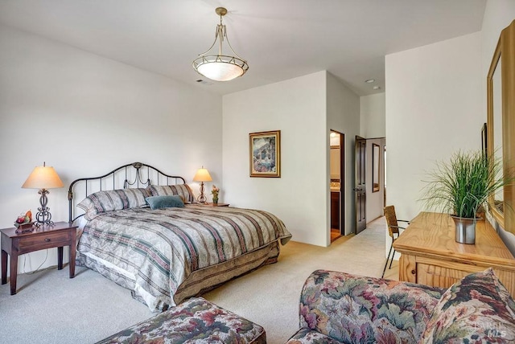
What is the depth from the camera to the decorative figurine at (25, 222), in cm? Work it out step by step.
Opposite edges: (27, 210), (27, 231)
Actual span parallel to the image plane: about 24.0 cm
Apparent span = 231 - 210 = 21 px
Focal length: about 270 px
Distance from the camera = focal length * actual span / apparent span = 270 * 24.0 / 21 = 308.6 cm
